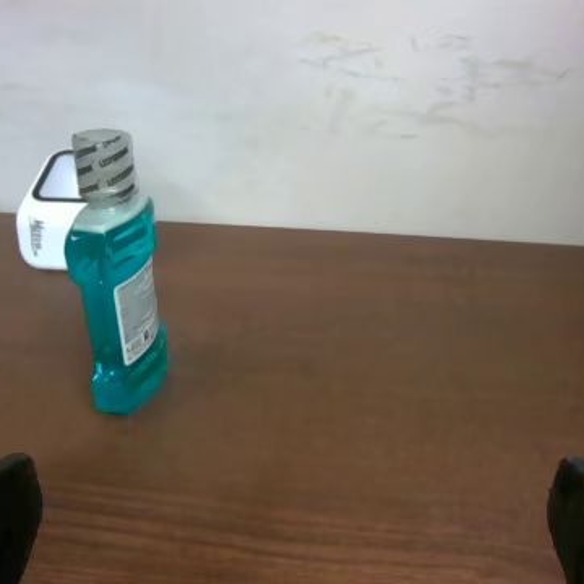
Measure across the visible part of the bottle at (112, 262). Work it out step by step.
Actual size: about 17.5 cm
Opposite edges: (100, 131), (126, 412)
Size in the image = sqrt((126 - 100)^2 + (412 - 131)^2) = 282 px
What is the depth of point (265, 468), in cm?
31.4
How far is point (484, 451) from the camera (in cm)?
33.1
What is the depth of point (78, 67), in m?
0.560
